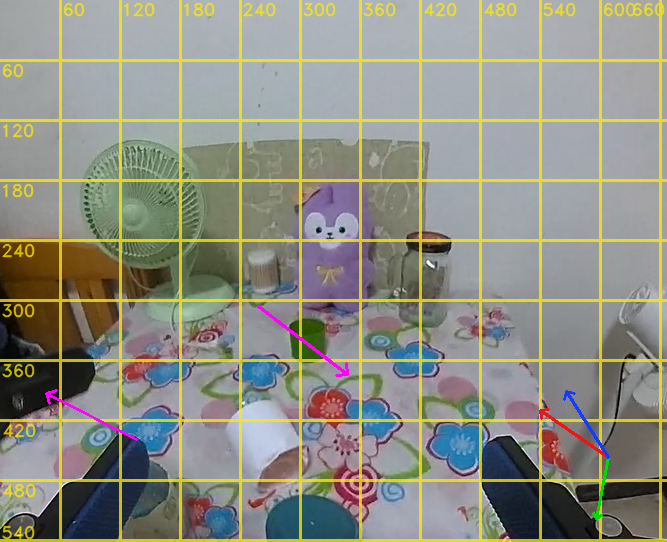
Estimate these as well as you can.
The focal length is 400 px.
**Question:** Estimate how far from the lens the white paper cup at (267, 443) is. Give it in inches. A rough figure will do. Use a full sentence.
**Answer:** From where the picture was taken, the white paper cup at (267, 443) is about 13 inches away.

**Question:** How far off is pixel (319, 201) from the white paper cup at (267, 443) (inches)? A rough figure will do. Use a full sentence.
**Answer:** Pixel (319, 201) lies at a distance from the white paper cup at (267, 443) of about 18 inches.

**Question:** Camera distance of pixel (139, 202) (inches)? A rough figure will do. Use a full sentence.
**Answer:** The distance between the camera and pixel (139, 202) comes out to 22 inches.

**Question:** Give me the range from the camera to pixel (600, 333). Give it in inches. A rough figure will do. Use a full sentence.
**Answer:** Pixel (600, 333) is at a depth of 30 inches.

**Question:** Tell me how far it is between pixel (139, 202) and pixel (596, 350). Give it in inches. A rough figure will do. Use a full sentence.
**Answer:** In the real scene, pixel (139, 202) and pixel (596, 350) are separated by 38 inches, point to point.

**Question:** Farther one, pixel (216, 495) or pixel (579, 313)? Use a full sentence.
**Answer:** Depth comparison of pixel (216, 495) and pixel (579, 313): the farther is pixel (579, 313).

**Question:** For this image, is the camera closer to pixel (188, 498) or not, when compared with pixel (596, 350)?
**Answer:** yes

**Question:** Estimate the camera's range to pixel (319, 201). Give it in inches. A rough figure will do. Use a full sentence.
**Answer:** From the viewpoint of this photo, pixel (319, 201) is 28 inches away.

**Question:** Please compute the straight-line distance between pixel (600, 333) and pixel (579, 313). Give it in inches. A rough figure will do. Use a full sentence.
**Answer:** distance from pixel (600, 333) to pixel (579, 313) is roughly 3 inches

